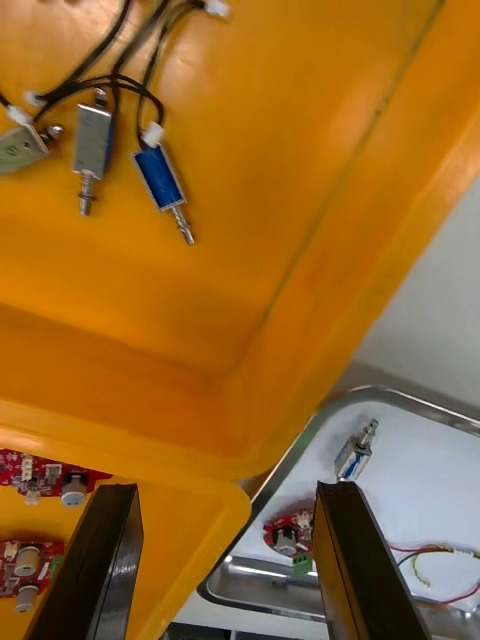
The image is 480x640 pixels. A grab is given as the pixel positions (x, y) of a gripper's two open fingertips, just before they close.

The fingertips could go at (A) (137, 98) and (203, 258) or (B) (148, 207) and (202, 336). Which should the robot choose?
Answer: A

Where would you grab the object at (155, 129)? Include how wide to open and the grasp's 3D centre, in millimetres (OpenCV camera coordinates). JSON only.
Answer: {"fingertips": [[128, 199], [203, 176]], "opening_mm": 39, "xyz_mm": [-32, -61, 195]}

